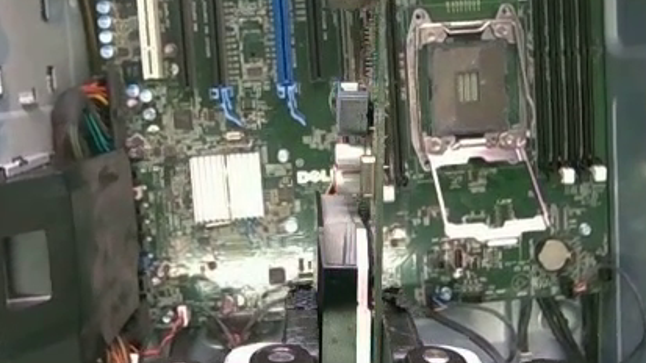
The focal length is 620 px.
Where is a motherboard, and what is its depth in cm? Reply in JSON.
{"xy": [247, 72], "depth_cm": 38.9}
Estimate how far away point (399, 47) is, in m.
0.392
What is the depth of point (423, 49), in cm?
39.2
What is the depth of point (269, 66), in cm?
39.0
